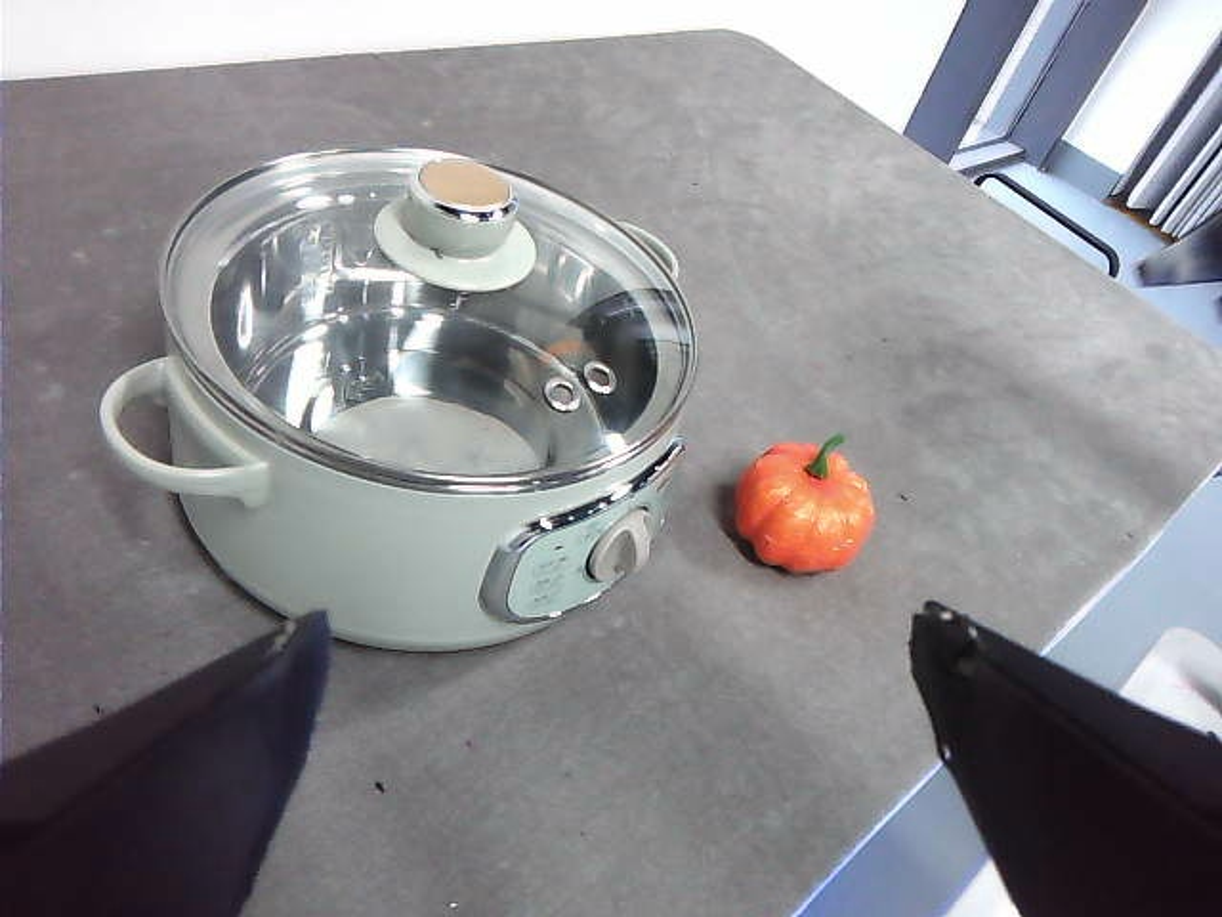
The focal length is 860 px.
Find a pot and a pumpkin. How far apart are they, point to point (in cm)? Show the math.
Pot: pixel (392, 516), depth ≈ 33.7 cm
Pumpkin: pixel (806, 509), depth ≈ 50.0 cm
Gap across the image ≈ 19.5 cm
Depth gap = 50.0 − 33.7 = 16.3 cm
Distance = √(gap across the image² + depth gap²) = √(19.5² + 16.3²) = 25.4 cm
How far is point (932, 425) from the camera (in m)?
0.665
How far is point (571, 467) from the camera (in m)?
0.356
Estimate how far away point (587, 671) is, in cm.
44.6
